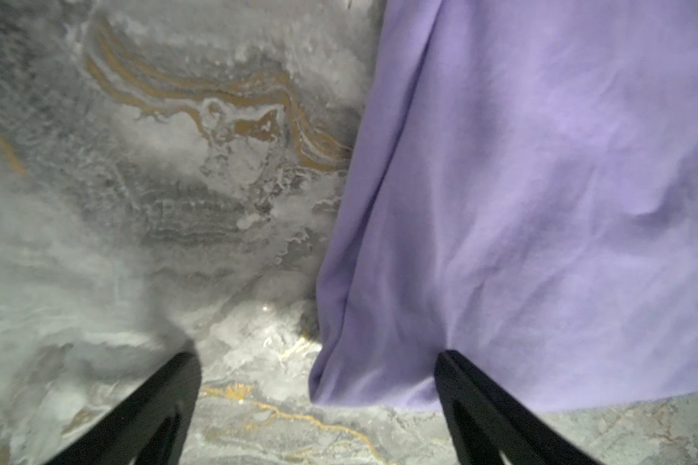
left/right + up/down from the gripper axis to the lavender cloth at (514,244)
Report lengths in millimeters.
69 millimeters to the right, 39 millimeters up.
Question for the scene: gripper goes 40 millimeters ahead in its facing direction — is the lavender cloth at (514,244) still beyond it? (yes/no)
no
